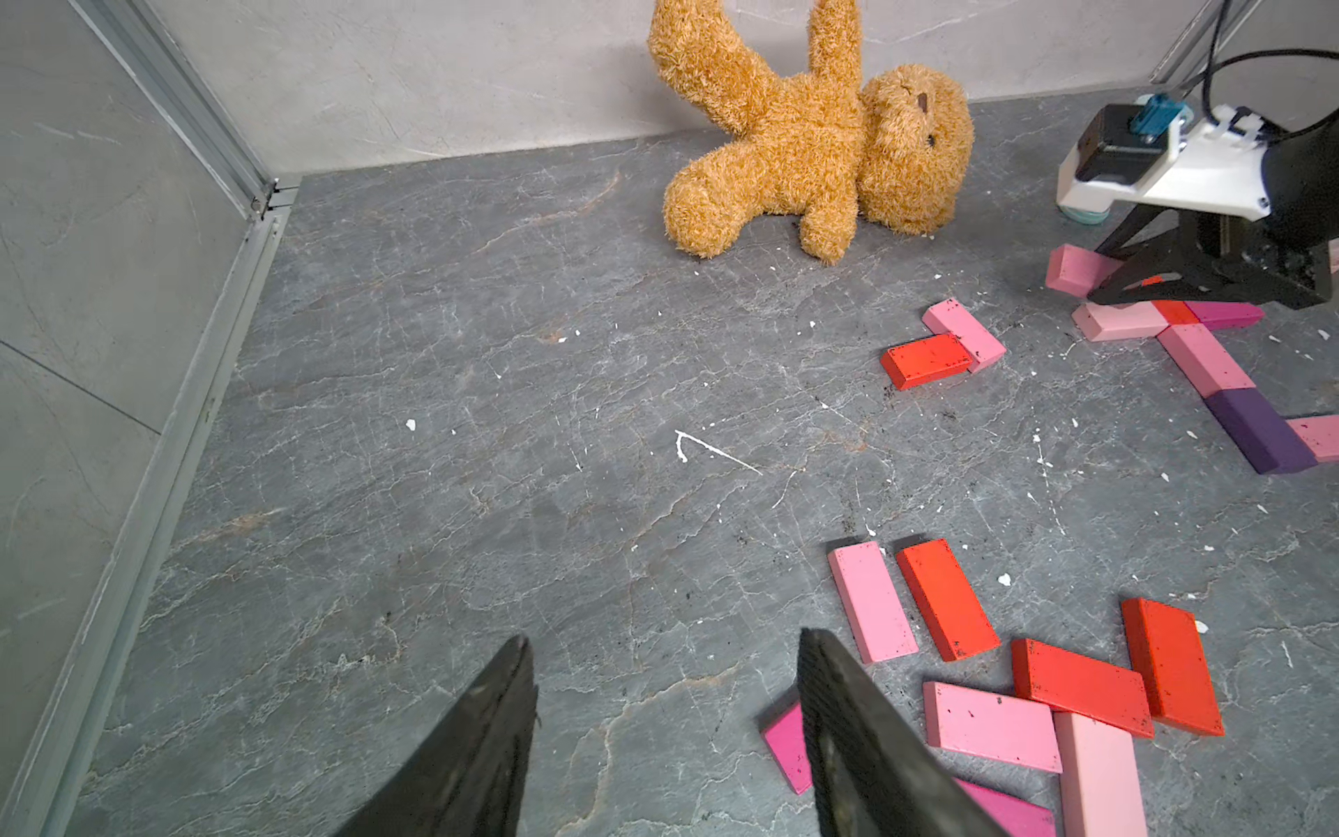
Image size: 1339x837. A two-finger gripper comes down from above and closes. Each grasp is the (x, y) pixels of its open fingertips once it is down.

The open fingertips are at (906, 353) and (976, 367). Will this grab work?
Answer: No

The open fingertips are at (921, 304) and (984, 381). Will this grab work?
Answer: Yes

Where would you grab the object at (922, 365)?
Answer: [[918, 334], [965, 386]]

